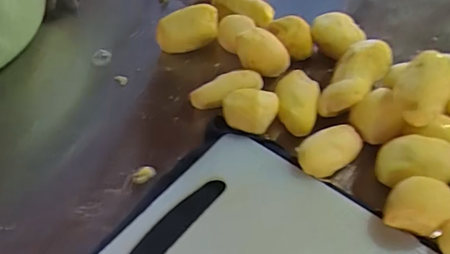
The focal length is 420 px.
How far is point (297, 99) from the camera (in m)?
0.479
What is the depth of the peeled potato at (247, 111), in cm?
48.1
